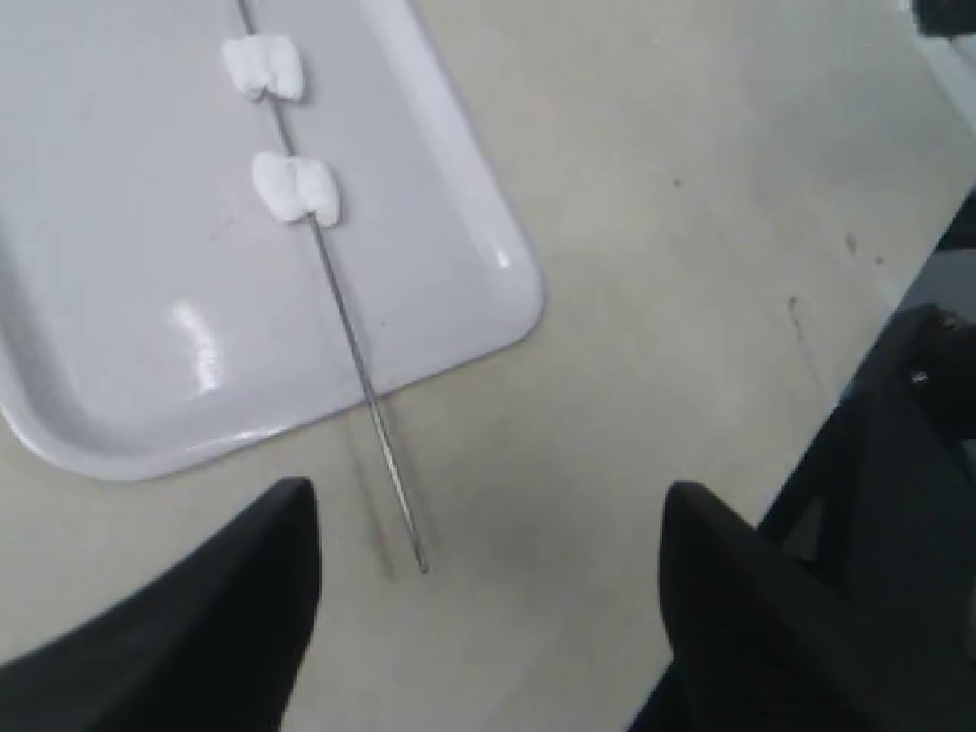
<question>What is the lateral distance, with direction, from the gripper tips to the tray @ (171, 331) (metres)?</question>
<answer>Left by 0.096 metres</answer>
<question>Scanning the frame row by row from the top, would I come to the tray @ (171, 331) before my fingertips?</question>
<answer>Yes</answer>
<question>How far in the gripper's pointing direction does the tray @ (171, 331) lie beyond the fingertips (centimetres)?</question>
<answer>Approx. 11.1 centimetres</answer>
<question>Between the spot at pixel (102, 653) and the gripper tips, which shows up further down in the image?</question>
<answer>The spot at pixel (102, 653)</answer>
